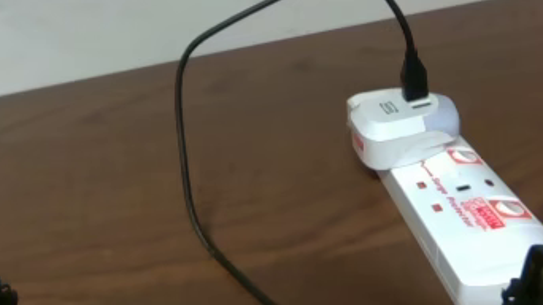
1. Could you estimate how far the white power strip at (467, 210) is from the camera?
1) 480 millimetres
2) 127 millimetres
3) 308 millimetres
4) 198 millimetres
3)
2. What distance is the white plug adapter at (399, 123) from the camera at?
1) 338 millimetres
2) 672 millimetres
1)
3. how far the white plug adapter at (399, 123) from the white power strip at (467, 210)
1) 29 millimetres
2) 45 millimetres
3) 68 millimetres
3)
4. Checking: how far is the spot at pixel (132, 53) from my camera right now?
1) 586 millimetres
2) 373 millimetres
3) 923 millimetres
1)
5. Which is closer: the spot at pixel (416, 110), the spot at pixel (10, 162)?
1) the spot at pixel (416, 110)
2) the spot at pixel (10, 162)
1)
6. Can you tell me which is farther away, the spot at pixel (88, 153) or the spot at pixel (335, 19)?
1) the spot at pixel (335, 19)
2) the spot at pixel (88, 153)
1)
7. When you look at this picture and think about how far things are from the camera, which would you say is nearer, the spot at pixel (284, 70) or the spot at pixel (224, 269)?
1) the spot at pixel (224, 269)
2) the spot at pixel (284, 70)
1)
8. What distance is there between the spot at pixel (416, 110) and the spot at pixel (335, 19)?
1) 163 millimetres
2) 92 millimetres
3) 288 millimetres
3)
